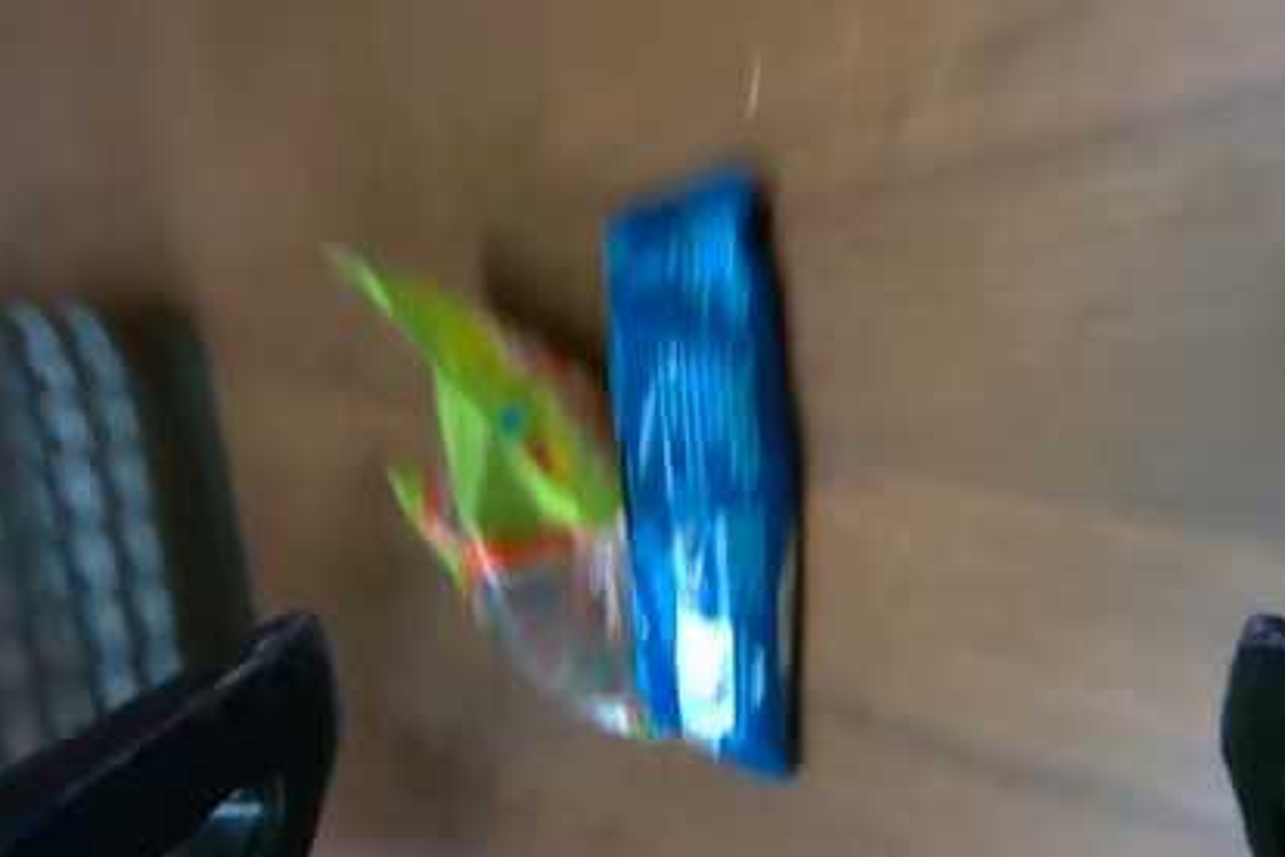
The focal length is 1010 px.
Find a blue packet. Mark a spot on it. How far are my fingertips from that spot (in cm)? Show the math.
Where the fingertips would meet: at (773, 669), depth ≈ 9.5 cm
Blue packet: at (693, 287), depth ≈ 28.8 cm
Forward = object depth - fingertip depth = 28.8 - 9.5 = 19.3 cm
Right of the fingertips ≈ -2.3 cm
Down from the fingertips ≈ -3.8 cm
Total distance = √(forward² + right² + down²) = √(19.3² + (-2.3)² + (-3.8)²) = 19.8 cm
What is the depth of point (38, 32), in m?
0.66
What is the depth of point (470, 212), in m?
0.39
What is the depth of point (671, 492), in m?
0.29
